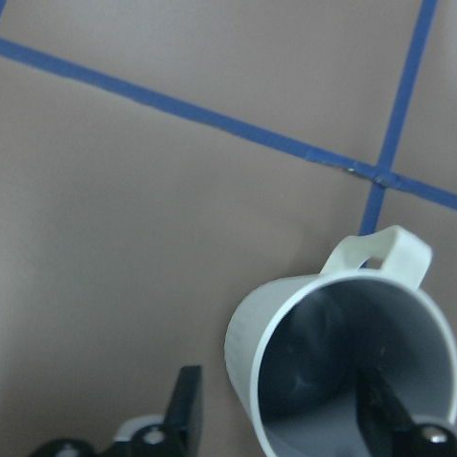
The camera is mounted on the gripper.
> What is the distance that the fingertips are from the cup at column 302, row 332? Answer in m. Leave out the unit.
0.093
